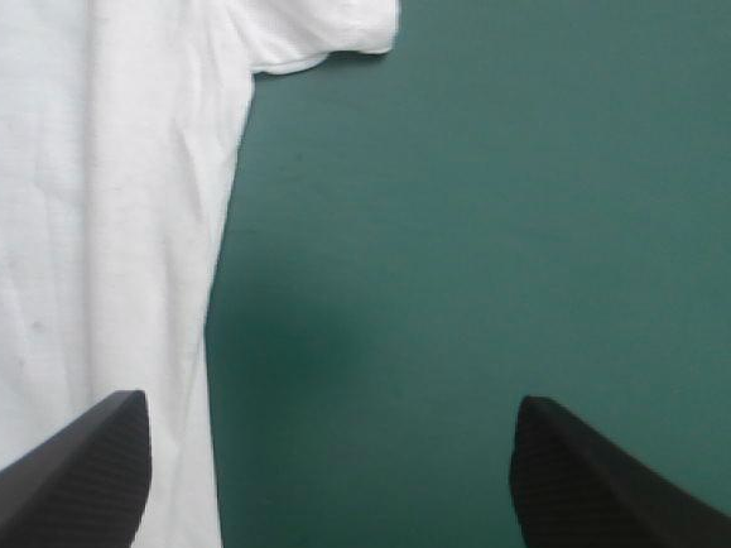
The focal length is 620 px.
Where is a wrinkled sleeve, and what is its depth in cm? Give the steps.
Position in the image: (289, 37)
Endpoints: (240, 36), (394, 36)
Size in the image = 394 - 240 = 154 px
True size: about 6.3 cm
Depth = focal length * true size / size in the image = 620 * 6.3 / 154 = 25.4 cm
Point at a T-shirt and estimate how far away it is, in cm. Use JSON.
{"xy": [83, 120], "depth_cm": 24.8}
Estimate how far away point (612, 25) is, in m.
0.281
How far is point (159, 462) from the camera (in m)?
0.240
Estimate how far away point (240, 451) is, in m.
0.250
